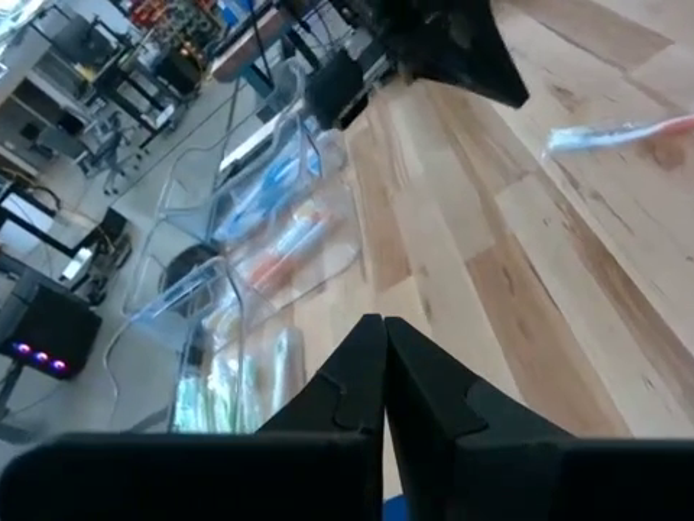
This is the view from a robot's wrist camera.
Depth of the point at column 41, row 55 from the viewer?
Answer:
approx. 5063 millimeters
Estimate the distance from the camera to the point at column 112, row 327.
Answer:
approx. 3394 millimeters
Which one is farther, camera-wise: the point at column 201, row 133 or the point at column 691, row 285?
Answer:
the point at column 201, row 133
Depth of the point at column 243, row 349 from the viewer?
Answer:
approx. 493 millimeters
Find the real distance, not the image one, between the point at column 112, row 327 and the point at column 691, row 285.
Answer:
approx. 3704 millimeters
